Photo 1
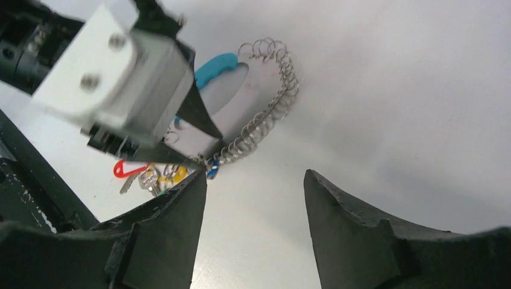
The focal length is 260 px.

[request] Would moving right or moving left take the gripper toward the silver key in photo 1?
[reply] left
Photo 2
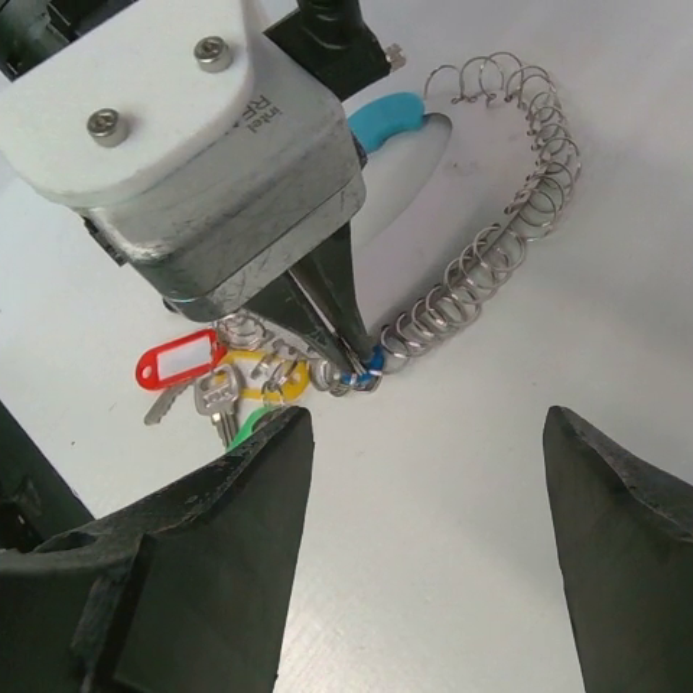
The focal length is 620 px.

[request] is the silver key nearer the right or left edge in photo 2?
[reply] left
